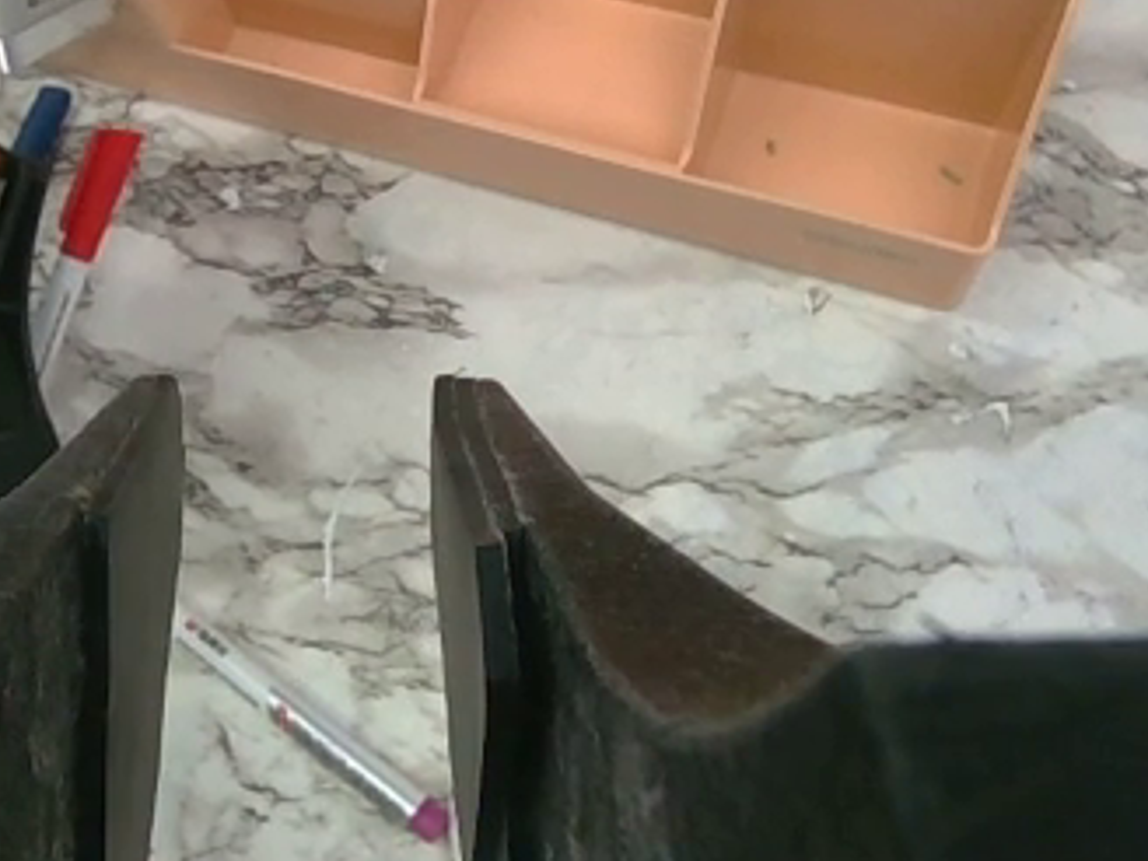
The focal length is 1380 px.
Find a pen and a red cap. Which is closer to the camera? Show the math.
Pen: at (376, 778), depth: about 36.2 cm
Red cap: at (89, 211), depth: about 41.1 cm
Comparison: 36.2 < 41.1
Closer to the camera: pen
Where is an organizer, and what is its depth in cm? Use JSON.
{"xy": [764, 71], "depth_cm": 42.8}
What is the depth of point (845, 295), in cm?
40.0
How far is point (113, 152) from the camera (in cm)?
41.2
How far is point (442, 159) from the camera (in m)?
0.426
